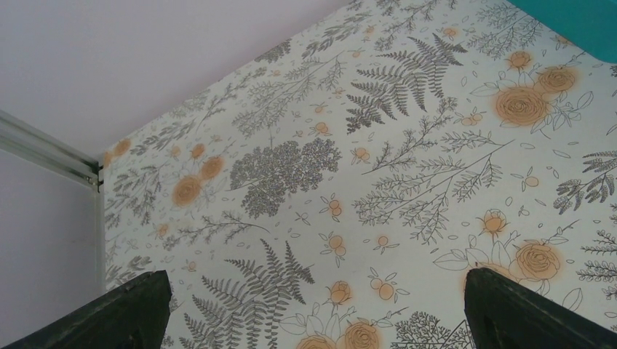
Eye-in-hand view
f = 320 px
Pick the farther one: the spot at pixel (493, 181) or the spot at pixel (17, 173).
The spot at pixel (17, 173).

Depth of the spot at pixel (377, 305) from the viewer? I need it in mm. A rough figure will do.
255 mm.

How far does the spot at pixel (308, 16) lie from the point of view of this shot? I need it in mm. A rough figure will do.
439 mm.

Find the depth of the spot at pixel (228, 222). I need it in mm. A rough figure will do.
338 mm.

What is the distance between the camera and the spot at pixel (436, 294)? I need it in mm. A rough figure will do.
244 mm.

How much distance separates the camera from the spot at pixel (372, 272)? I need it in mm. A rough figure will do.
267 mm.

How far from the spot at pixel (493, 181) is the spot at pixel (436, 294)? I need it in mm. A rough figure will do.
108 mm.

